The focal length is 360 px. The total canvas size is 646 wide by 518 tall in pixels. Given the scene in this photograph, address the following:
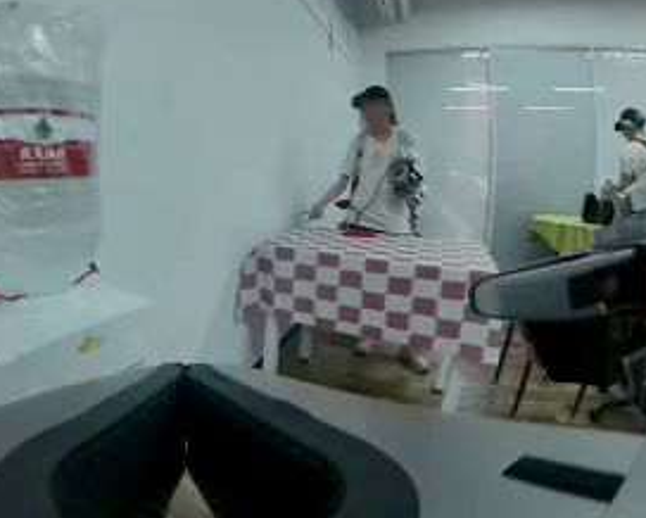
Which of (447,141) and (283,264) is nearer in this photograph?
(283,264)

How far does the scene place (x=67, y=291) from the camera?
0.474 metres

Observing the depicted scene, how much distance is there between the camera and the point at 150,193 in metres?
0.865

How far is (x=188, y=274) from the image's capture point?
1.103 meters

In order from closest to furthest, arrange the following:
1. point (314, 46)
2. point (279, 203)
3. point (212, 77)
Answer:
point (212, 77) < point (279, 203) < point (314, 46)

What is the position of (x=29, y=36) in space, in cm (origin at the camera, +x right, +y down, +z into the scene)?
(-34.3, -27.5, 28.4)

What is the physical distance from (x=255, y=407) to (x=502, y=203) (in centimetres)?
388.9

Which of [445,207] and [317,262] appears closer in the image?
[317,262]

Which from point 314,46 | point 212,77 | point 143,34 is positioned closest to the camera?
point 143,34

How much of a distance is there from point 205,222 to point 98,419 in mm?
1144

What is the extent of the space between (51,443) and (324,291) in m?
1.308

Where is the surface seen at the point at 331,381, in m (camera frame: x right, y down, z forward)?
(0.058, 0.593, 1.815)

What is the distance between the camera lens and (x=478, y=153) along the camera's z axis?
3482 millimetres

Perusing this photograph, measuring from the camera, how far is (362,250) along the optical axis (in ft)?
4.572

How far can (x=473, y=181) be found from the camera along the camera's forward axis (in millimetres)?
3544

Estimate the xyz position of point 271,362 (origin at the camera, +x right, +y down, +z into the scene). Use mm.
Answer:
(-199, 441, 1540)

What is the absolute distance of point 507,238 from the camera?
11.805ft

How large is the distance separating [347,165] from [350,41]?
5.837ft

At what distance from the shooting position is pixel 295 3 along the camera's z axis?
1733 millimetres

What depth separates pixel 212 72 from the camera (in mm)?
1059

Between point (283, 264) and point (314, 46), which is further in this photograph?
point (314, 46)

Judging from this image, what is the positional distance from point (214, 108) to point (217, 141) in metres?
0.117

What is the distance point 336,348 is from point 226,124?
1.411 meters
